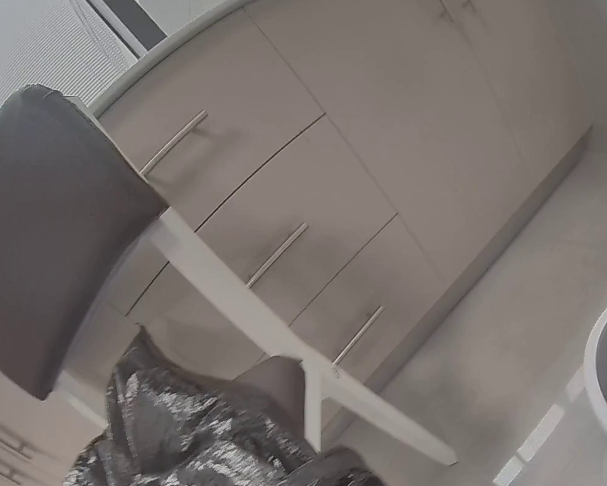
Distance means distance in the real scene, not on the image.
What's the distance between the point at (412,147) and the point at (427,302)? A string stretched from the point at (412,147) to the point at (427,302) would measure 32.9 centimetres.
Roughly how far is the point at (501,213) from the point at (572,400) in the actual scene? Straight-line distance, the point at (501,213) to the point at (572,400): 47.3 centimetres.
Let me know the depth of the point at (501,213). The estimated depth of the point at (501,213) from the camera is 68.5 centimetres.
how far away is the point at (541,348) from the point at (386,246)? As the crow flies, the point at (386,246) to the point at (541,348) is 38.1 centimetres.
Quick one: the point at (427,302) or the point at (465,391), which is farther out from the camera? Of the point at (465,391) and the point at (427,302), the one sitting further away is the point at (427,302).
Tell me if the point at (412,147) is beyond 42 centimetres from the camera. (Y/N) Y
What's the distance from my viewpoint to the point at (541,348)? The distance from the camera to the point at (541,348) comes out to 48.8 centimetres.
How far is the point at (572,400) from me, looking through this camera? The estimated depth of the point at (572,400) from the camera is 36.6 centimetres.
